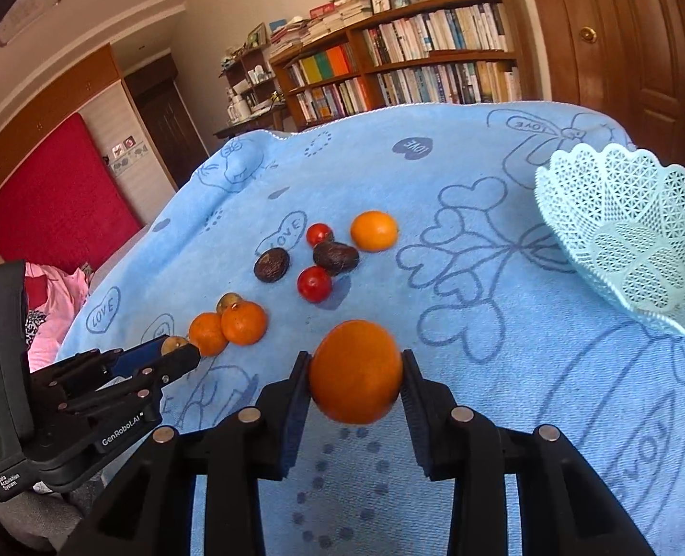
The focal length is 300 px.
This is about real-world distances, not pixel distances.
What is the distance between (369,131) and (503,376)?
0.458 metres

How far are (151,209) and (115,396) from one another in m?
3.739

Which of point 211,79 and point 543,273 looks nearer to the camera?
point 543,273

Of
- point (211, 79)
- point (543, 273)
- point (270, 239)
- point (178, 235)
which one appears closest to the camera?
point (543, 273)

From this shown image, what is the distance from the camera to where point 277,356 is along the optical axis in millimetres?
218

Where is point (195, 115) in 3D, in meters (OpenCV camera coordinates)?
(-2.514, -2.741, 3.970)

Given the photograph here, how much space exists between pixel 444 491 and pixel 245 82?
2849mm

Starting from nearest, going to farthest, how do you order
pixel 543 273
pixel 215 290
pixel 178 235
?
pixel 543 273 < pixel 215 290 < pixel 178 235

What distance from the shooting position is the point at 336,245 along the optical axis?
249mm

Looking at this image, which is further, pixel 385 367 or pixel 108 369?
pixel 108 369

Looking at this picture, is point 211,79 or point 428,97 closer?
point 428,97

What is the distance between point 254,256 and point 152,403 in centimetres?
23.5

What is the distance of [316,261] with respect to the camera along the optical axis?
0.815 ft

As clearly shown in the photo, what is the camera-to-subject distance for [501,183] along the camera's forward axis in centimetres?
26.8

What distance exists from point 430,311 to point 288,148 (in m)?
0.498

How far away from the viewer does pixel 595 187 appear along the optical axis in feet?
0.623

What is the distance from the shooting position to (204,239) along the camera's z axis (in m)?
0.407

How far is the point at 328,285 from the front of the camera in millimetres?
239

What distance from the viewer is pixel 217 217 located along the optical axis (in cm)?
43.4

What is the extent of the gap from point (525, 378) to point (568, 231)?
12.8cm

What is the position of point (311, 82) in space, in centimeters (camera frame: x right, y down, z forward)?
(-22.1, -129.6, 162.9)

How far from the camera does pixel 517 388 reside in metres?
0.138

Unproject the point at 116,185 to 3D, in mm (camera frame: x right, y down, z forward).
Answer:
(-2646, -1083, 2550)
